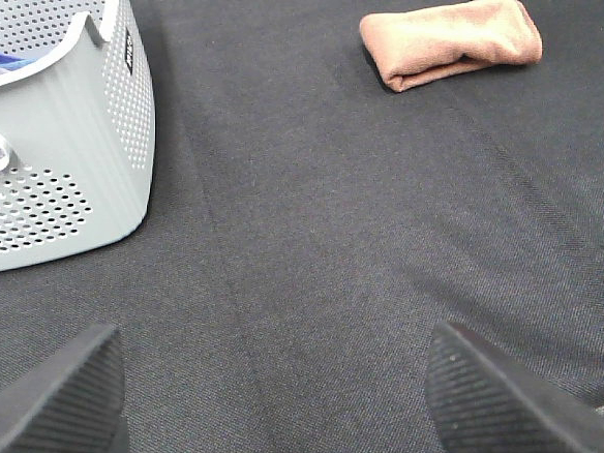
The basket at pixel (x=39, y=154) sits 12in from the gripper's fingertips.
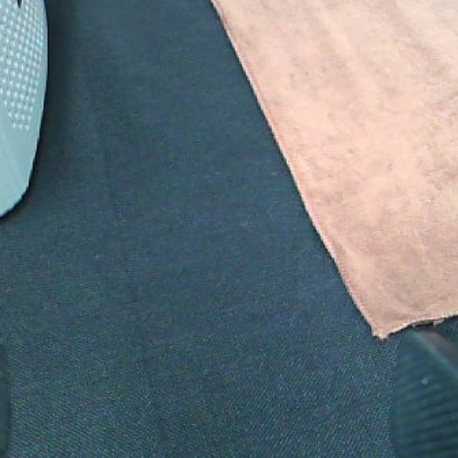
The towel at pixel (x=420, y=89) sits 18in from the gripper's fingertips.
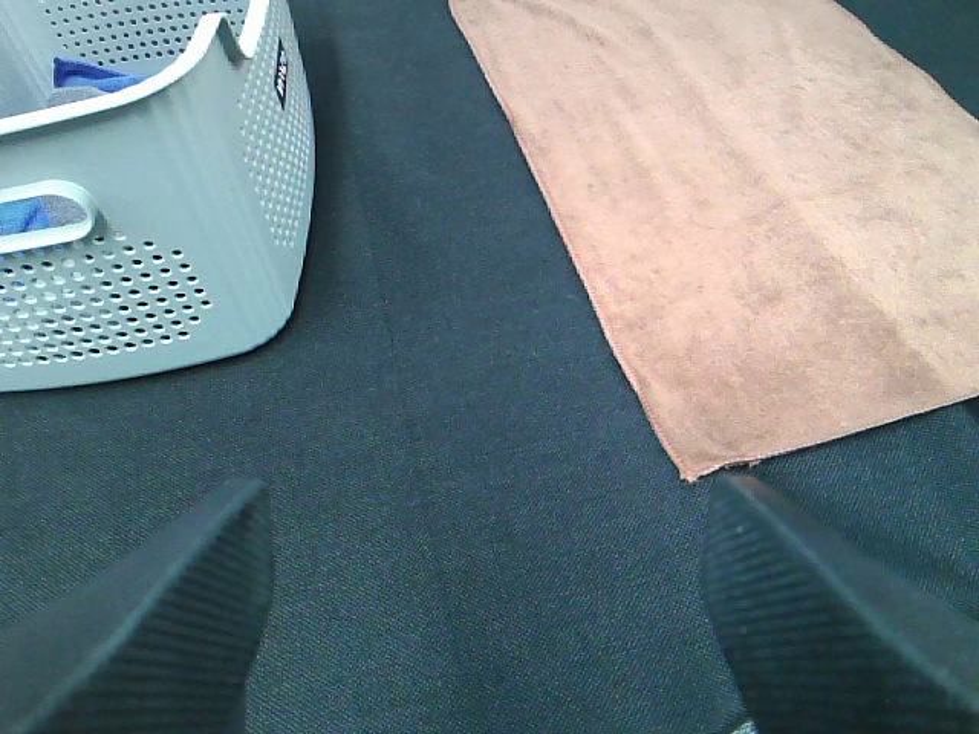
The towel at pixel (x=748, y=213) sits 17in from the gripper's fingertips.
